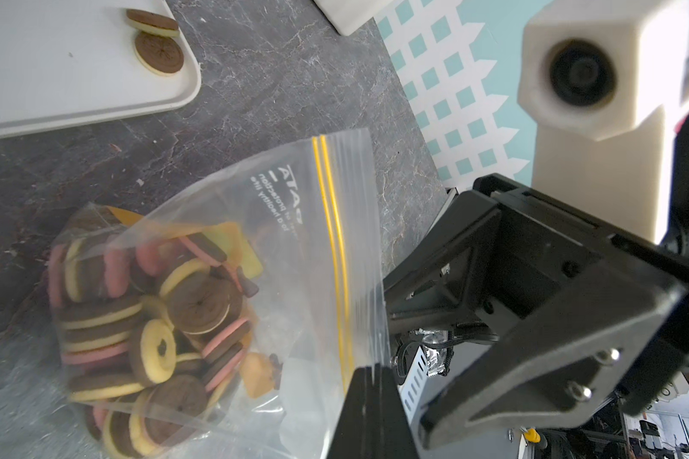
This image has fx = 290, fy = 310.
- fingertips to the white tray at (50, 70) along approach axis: 13.4 centimetres
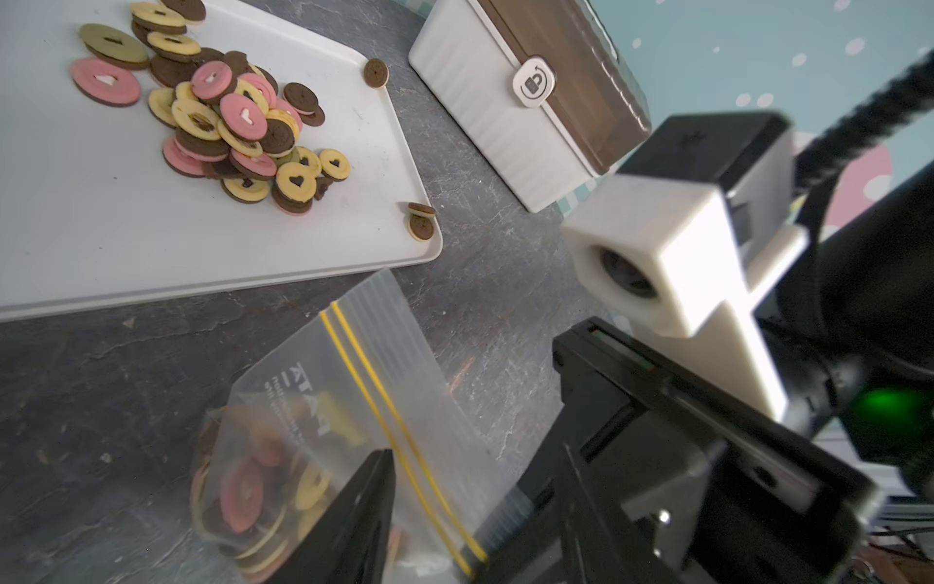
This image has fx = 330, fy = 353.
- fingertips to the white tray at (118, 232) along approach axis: 12.9 centimetres
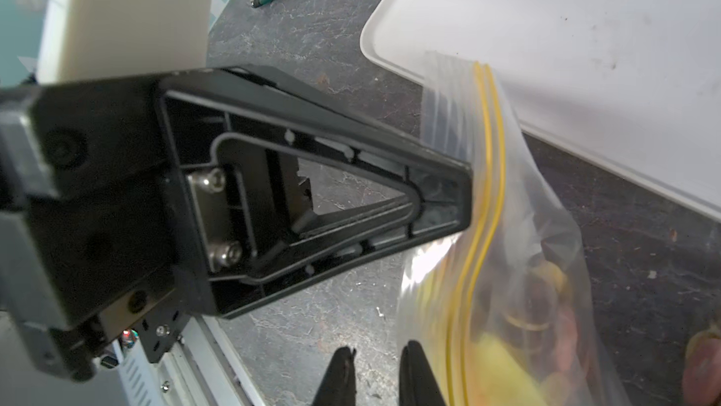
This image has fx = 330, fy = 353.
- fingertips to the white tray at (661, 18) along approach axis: 19.3 centimetres
